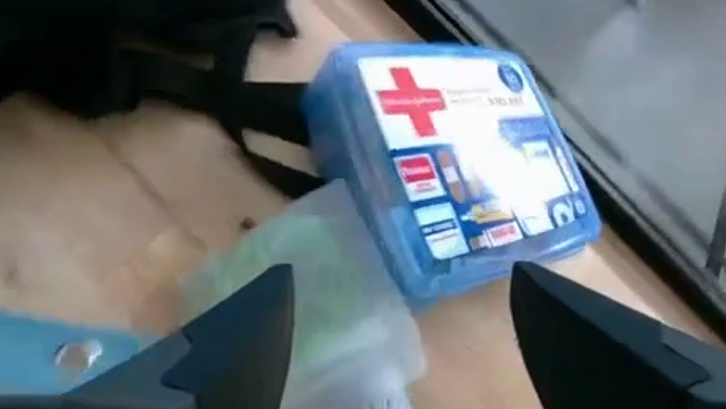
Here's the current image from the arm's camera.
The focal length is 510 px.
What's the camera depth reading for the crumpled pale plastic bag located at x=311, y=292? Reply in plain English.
Close to 23.0 centimeters.

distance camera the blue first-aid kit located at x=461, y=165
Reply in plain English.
Roughly 25.6 centimeters.

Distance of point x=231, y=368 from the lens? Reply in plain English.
It's roughly 6.7 centimeters from the lens.

